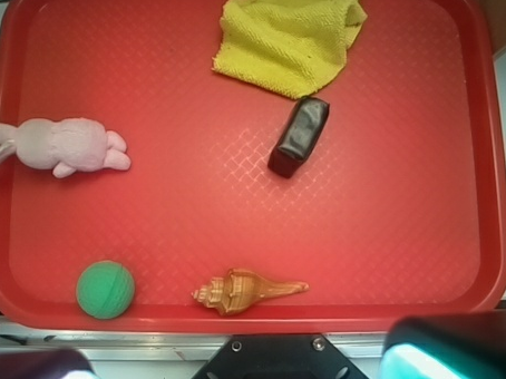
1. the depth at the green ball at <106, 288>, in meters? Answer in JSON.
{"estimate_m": 0.249}
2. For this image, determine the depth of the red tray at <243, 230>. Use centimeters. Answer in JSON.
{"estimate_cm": 28.4}
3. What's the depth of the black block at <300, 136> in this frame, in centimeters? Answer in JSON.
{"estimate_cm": 25.6}
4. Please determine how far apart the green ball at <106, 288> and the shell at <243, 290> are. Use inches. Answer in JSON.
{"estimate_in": 3.7}
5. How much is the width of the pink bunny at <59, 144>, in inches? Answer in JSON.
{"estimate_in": 1.5}
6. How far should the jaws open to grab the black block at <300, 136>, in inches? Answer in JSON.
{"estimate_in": 1.0}
